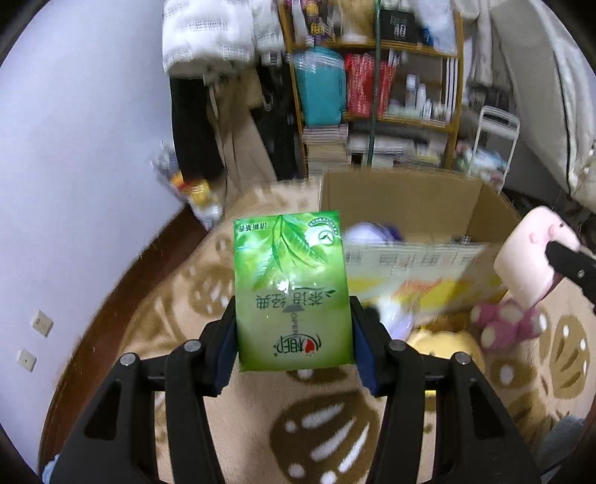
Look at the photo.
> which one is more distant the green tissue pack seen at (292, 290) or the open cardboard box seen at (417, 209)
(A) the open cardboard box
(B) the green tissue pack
A
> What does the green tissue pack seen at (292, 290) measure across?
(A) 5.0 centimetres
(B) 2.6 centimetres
A
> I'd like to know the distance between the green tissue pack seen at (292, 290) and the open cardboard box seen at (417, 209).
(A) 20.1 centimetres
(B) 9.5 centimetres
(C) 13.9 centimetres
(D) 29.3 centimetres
D
